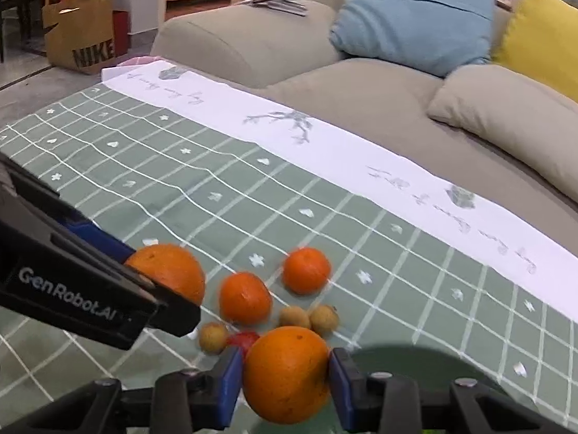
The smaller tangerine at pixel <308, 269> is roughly 0.042 m across.
